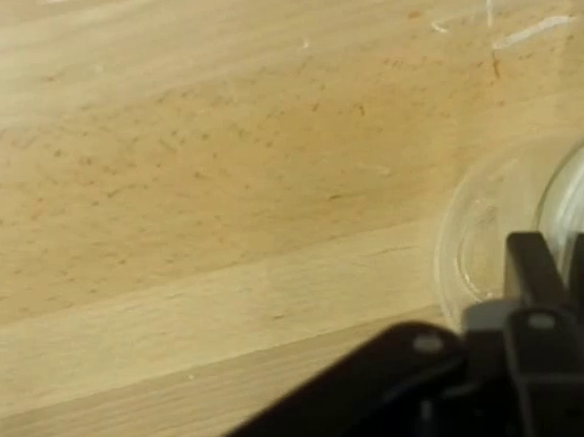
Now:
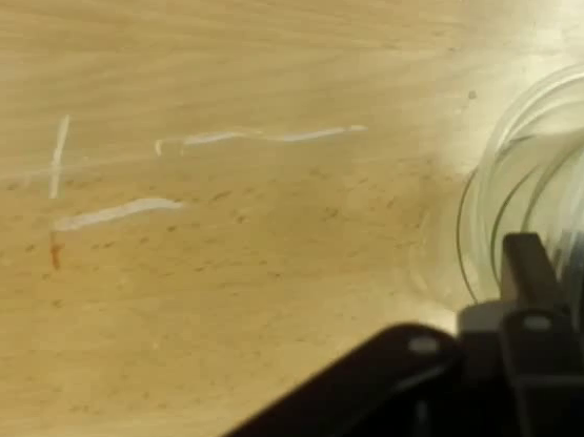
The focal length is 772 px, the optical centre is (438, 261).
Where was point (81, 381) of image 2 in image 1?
[523, 159]
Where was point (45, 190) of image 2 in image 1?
[484, 21]
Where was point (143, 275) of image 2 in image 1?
[555, 75]
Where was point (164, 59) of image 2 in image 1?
out of view
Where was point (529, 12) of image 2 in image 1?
out of view
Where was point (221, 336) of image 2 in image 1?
out of view
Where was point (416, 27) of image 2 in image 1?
out of view
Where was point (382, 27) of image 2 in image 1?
out of view
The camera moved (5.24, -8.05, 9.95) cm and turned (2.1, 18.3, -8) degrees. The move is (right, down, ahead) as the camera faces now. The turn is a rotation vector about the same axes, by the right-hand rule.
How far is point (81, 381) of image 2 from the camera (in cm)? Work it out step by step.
Same point in image 1: (523, 159)
Lens distortion: small
Corrected for the turn = (523, 159) rotated by (-2.1, -18.3, 8) degrees = (286, 182)
Disparity in x = 286 - 81 = 205 px
Pixels from centre = 286 - 438 = -152 px
Depth = (focal length · move right - pixels from centre · move ahead) / disparity = (772 · 5.24 - (-152) · 9.95) / 205 = (4045.28 - (-1512.4)) / 205 = 5557.68 / 205 = 27.1 cm
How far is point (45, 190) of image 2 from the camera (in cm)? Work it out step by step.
Same point in image 1: (484, 21)
Lens distortion: small
Corrected for the turn = (484, 21) rotated by (-2.1, -18.3, 8) degrees = (267, 37)
Disparity in x = 267 - 45 = 222 px
Pixels from centre = 267 - 438 = -171 px
Depth = (focal length · move right - pixels from centre · move ahead) / disparity = (772 · 5.24 - (-171) · 9.95) / 222 = (4045.28 - (-1701.45)) / 222 = 5746.73 / 222 = 25.9 cm
